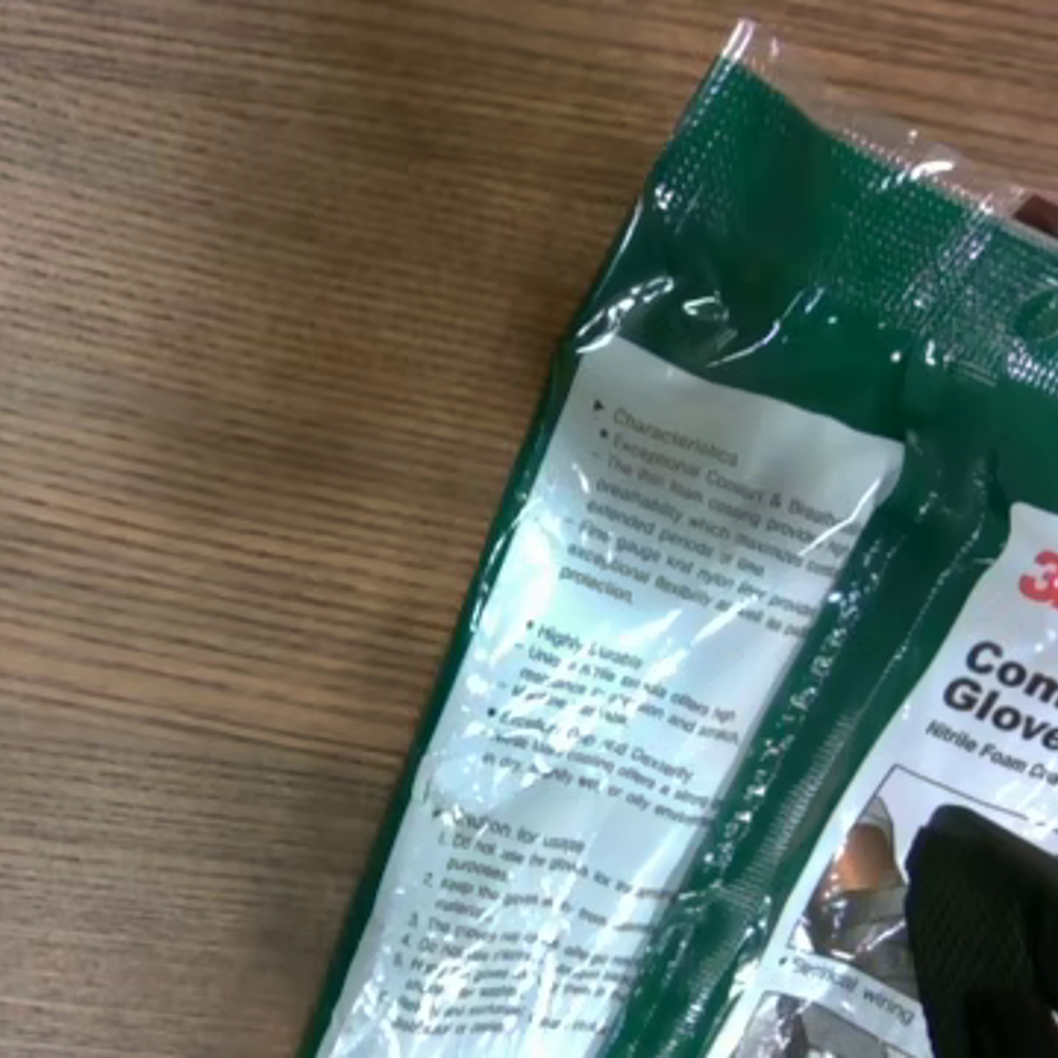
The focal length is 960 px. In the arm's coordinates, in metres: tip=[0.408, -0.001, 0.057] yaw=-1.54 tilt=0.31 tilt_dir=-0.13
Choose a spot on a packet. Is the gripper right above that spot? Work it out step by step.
Packet: at (874, 398)
Spot straight below the gripper: (386, 669)
Offset right in the image: about 0.075 m
Offset up in the image: about 0.047 m
Image right, in the arm's axes = (cos(yaw), sin(yaw)) = (cos(-1.54), sin(-1.54)) = (0.031, -1.000)
Image up, in the arm's axes = (-sin(yaw), cos(yaw)) = (1.000, 0.031)
Move = offset right * image right + offset up * image up = 0.075 * (0.031, -1.000) + 0.047 * (1.000, 0.031) = (0.049, -0.074) m
New position = tip + move = (0.408, -0.001) + (0.049, -0.074) = (0.457, -0.075) m
Distance to move = sqrt(0.049^2 + (-0.074)^2) = 0.089 m
Lined up (within 0.02 m)? 0.089 >= 0.02, so no
